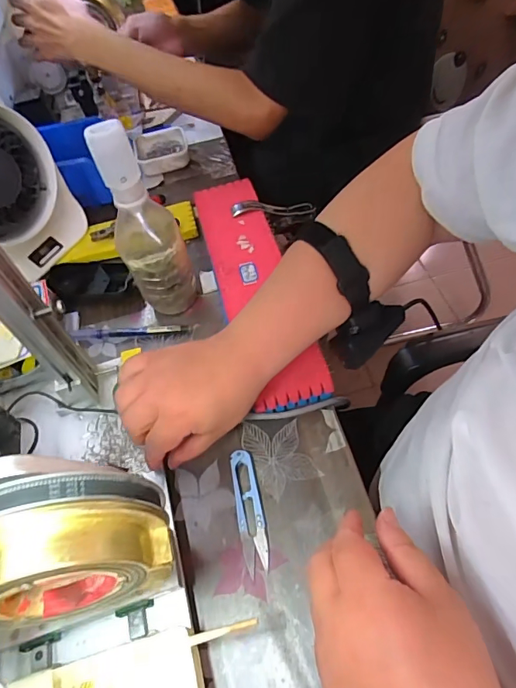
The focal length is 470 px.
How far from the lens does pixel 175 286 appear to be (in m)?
0.51

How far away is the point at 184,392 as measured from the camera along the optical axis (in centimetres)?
36.6

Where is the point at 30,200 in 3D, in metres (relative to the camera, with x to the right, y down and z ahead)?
(-0.278, -0.176, 0.570)

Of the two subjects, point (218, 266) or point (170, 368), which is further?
point (218, 266)

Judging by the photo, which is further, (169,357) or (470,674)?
(169,357)

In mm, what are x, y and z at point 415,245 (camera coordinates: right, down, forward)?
(131, -81, 386)

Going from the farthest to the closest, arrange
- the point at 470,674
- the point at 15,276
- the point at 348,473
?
the point at 348,473, the point at 15,276, the point at 470,674

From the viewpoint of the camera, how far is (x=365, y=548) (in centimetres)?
25.7

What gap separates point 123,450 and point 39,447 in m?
0.09

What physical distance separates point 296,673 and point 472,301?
1.12 m

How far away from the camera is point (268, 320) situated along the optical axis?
0.39m

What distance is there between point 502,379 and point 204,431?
0.729ft

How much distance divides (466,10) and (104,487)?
1044 mm

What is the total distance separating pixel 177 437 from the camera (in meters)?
0.37

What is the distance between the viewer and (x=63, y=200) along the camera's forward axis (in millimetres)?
604

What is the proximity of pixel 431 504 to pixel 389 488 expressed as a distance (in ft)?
0.28

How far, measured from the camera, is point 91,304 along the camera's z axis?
0.56m

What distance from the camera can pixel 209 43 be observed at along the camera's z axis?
738 mm

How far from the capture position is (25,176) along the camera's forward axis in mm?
572

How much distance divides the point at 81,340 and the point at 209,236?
195 mm

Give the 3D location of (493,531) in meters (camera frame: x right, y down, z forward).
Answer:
(0.137, 0.109, 0.271)

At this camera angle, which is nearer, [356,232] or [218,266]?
[356,232]

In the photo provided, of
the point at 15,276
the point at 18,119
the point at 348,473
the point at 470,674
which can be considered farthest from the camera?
the point at 18,119
